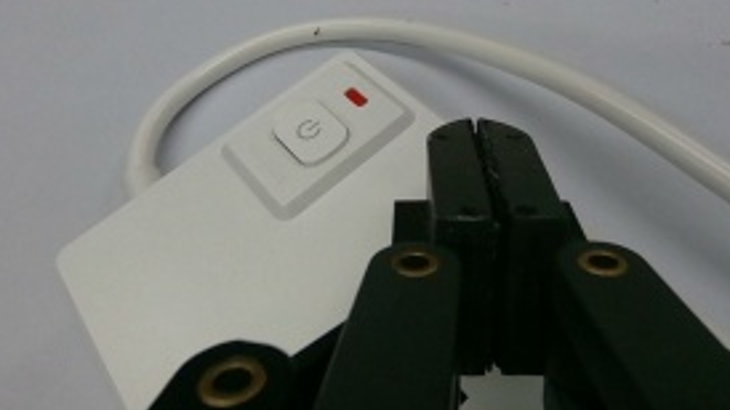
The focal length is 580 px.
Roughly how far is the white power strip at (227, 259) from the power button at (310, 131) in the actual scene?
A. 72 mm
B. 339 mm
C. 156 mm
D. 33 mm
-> D
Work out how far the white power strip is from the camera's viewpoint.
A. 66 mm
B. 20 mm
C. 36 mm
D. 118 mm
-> D
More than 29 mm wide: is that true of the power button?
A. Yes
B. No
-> B
